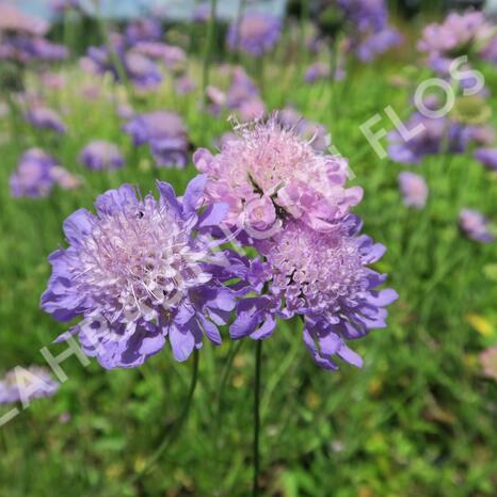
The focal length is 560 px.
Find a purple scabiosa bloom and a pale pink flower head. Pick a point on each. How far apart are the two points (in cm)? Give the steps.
Purple scabiosa bloom: at (141, 276), depth ≈ 12.2 cm
Pale pink flower head: at (277, 177), depth ≈ 12.4 cm
Gap in the image plane ≈ 3.7 cm
Depth gap = 12.4 - 12.2 = 0.2 cm
Total distance = √(gap in the image plane² + depth gap²) = √(3.7² + 0.2²) = 3.7 cm
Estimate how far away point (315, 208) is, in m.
0.121
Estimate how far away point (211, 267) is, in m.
0.120
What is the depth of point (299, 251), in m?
0.121
